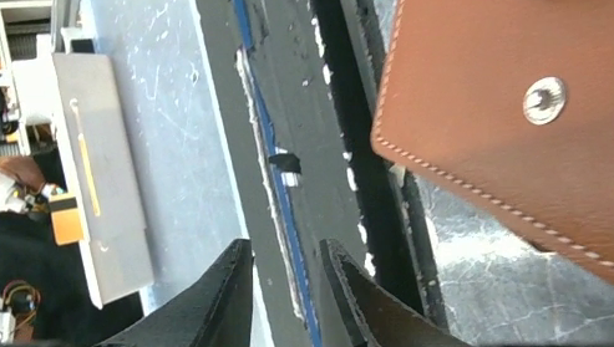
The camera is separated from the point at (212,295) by 9.9 centimeters.
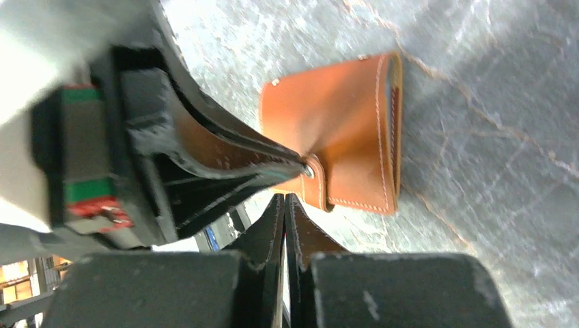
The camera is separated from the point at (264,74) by 22.9 centimeters.
